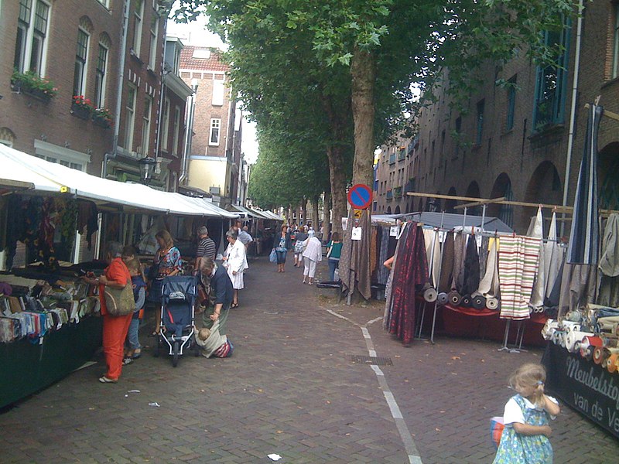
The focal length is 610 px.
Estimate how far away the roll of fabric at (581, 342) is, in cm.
710.5
